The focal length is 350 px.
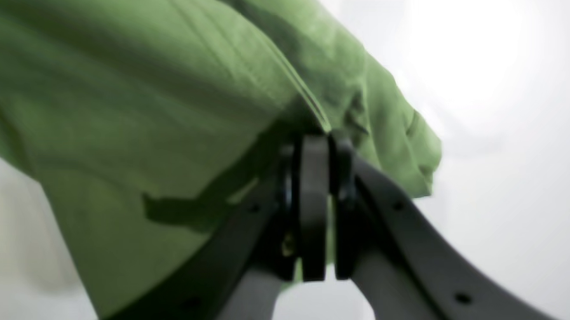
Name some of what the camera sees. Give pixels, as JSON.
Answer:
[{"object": "T-shirt", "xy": [106, 61]}]

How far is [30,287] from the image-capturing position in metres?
0.229

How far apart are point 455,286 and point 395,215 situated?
0.022 m

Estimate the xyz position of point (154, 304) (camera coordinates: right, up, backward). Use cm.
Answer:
(-2.1, -2.4, -5.9)

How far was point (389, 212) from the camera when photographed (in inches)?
3.05

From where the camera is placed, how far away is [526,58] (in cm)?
20.2

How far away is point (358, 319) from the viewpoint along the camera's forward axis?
258 mm

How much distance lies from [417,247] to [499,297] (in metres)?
0.017

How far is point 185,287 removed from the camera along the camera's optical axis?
62mm

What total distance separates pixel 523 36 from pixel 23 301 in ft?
1.143

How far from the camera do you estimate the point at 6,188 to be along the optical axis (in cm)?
20.8

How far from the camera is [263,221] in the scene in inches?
3.13

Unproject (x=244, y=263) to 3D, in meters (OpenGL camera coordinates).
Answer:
(-0.007, -0.020, -0.067)

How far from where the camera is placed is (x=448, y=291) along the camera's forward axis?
2.20 inches
